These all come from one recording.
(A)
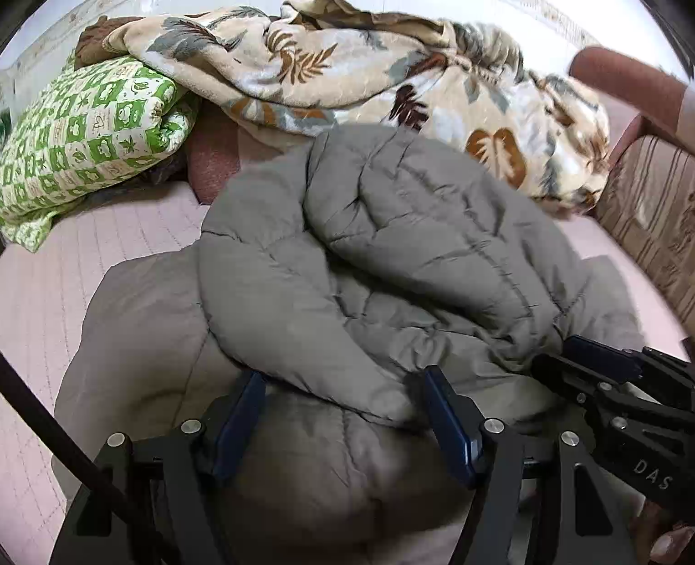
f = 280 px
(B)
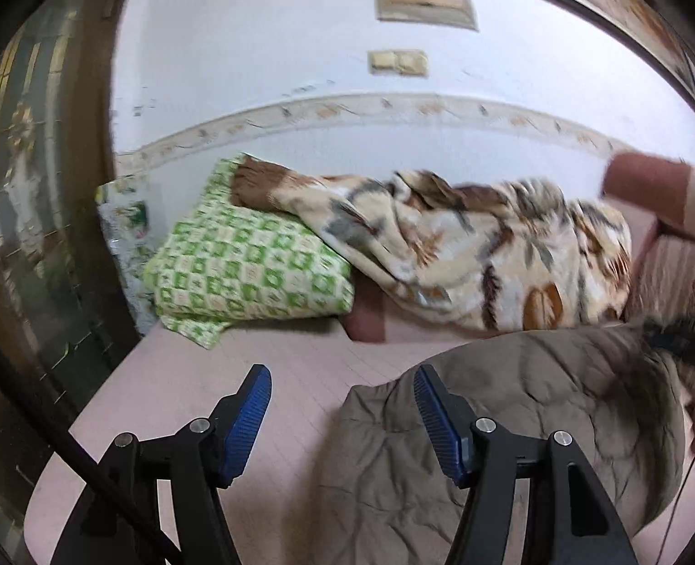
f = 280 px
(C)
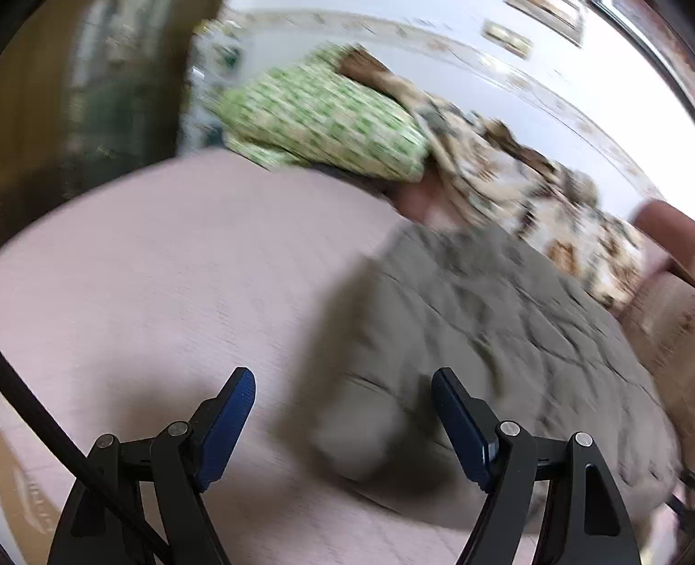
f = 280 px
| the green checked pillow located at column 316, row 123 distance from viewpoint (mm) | 548 |
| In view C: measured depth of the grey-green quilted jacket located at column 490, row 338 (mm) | 167 |
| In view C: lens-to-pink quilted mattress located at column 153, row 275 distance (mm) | 232 |
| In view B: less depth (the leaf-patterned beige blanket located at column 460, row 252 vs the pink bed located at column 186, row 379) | pink bed |
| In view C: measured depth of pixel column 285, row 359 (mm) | 210 |
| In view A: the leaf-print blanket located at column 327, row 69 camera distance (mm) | 313 |
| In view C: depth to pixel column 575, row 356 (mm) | 164 |
